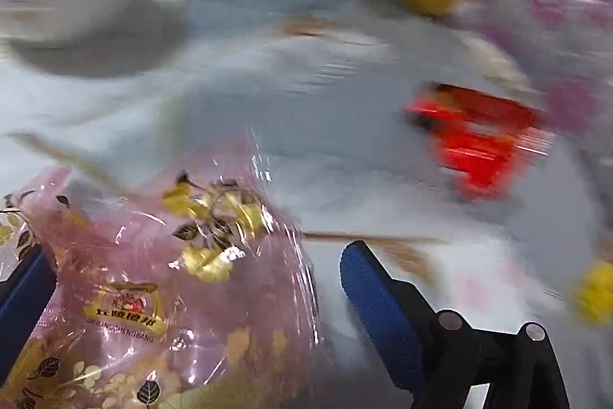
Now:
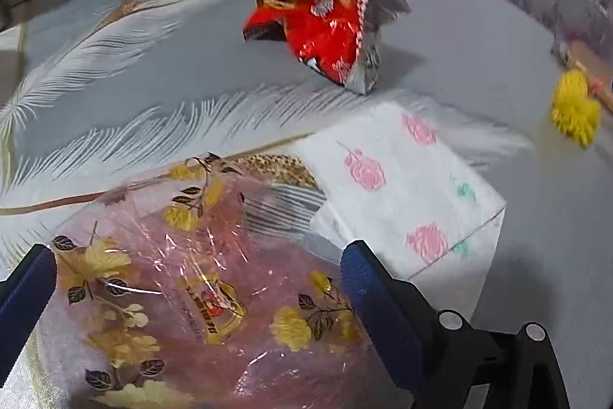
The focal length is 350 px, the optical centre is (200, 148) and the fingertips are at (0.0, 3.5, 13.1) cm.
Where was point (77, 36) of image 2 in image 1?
[249, 29]
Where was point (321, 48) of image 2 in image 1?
[465, 165]
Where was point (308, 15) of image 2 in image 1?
[463, 127]
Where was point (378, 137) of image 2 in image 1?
[485, 266]
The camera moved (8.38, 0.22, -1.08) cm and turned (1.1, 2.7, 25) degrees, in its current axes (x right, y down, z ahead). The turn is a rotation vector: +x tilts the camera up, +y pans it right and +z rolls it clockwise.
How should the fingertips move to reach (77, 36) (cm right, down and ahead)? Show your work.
Match in image 1: (249, 29)
Lens distortion: too large to triangulate
Estimated depth ≈ 26.5 cm
Right of the camera ≈ -10.1 cm
Down from the camera ≈ -9.2 cm
Offset = (right, down, depth) − fingertips = (-10.1, -9.2, 26.5) − (0.0, 3.5, 13.1) = (-10.1, -12.7, 13.4) cm
If I closed now, would that point be between the fingertips? no
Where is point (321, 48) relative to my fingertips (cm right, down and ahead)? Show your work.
Match in image 1: (465, 165)
Lens distortion: too large to triangulate
Estimated depth ≈ 19.5 cm
Right of the camera ≈ 7.2 cm
Down from the camera ≈ -6.0 cm
Offset = (right, down, depth) − fingertips = (7.2, -6.0, 19.5) − (0.0, 3.5, 13.1) = (7.2, -9.5, 6.4) cm
If I closed now, would that point be between the fingertips? no
